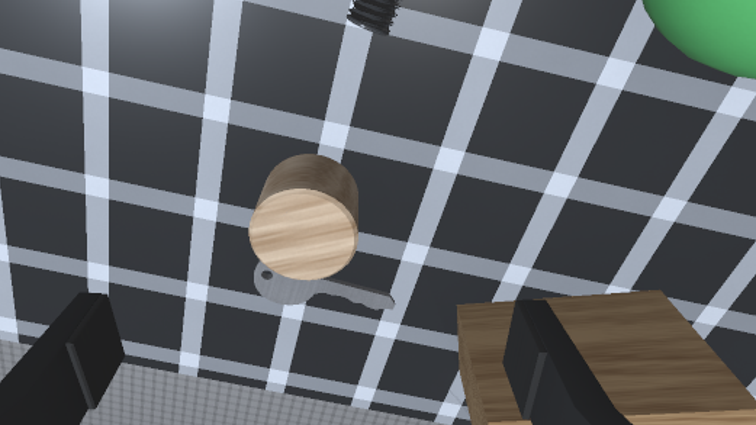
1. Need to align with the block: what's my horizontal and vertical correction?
Right: 3.6 inches, then down: 0.8 inches.
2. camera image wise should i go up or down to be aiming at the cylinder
Up.
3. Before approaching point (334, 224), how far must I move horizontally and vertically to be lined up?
Right: 0.2 inches, then up: 0.8 inches.
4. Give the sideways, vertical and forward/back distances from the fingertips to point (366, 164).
Right: 0.6 inches, then up: 1.1 inches, then forward: 1.6 inches.
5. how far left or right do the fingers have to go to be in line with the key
Left: 0.2 inches.
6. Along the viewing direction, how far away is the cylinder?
4.8 inches.
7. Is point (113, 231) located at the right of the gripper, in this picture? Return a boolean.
False
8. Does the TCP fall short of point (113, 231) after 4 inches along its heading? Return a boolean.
False
